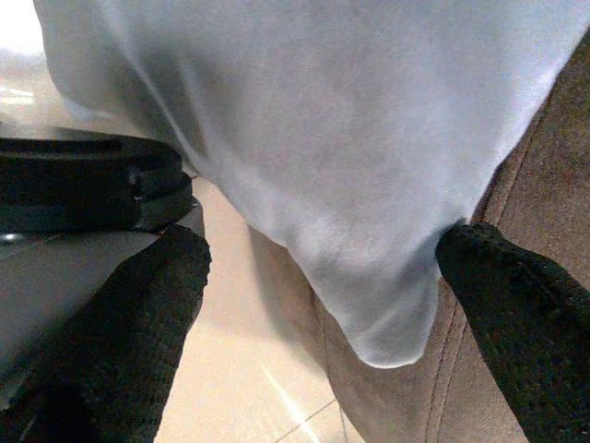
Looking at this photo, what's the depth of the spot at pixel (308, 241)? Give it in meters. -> 0.099 m
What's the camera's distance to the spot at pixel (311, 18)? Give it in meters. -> 0.074 m
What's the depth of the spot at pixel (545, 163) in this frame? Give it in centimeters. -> 14.5 cm
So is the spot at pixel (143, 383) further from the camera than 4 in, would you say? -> no
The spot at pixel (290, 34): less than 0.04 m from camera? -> no
